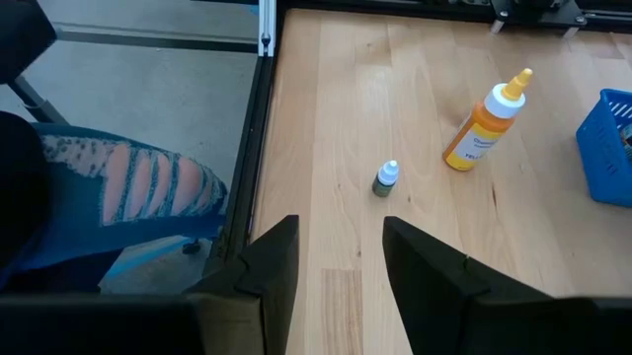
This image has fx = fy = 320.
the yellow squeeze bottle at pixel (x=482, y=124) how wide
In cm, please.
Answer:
Probably around 3.3 cm.
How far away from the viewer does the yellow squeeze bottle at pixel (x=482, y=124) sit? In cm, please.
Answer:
About 27.8 cm from the camera.
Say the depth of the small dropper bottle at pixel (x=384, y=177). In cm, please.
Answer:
Somewhere near 29.0 cm.
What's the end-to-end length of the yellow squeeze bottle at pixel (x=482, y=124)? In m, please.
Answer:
Roughly 0.118 m at its longest.
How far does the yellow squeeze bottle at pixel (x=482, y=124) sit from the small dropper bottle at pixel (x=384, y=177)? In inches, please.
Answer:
approx 3.8 in
